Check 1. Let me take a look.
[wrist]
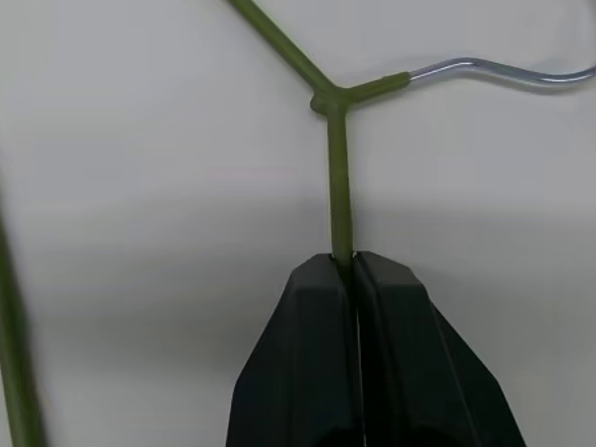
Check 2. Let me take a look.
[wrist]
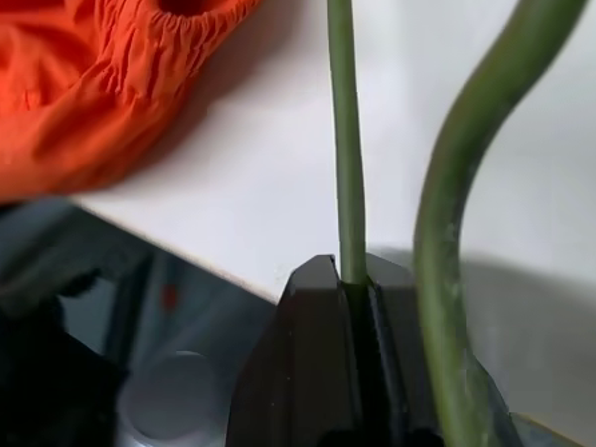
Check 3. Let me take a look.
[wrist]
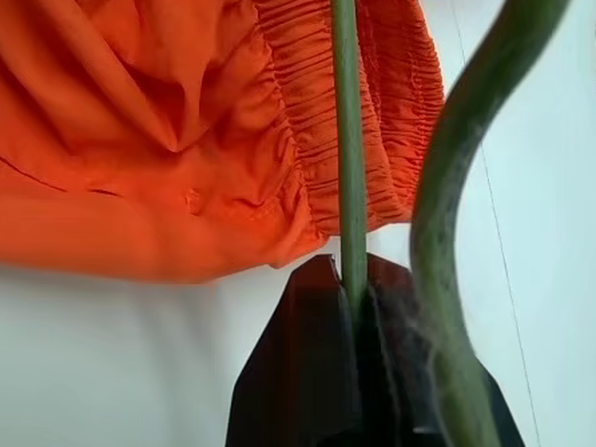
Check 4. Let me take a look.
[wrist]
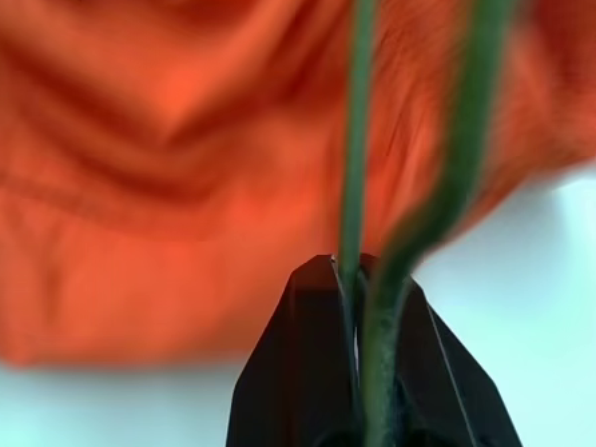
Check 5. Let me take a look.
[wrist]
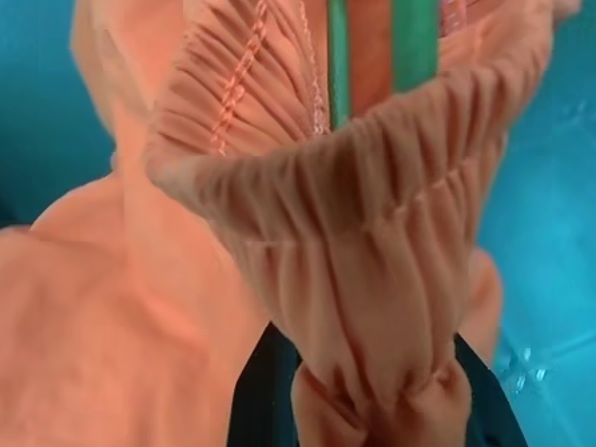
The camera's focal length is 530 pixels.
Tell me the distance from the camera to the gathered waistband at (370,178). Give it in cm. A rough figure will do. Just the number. 5
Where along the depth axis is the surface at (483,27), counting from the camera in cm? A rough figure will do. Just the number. 8
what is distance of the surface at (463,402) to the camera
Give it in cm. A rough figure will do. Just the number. 6
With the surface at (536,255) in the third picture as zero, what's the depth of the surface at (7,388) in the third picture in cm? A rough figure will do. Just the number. -21
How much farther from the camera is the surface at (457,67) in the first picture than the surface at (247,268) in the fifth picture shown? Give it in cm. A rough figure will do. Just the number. 5
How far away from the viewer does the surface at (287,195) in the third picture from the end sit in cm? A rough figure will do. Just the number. 15
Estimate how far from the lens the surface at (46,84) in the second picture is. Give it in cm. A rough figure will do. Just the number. 16
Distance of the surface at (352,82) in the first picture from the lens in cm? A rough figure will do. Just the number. 11
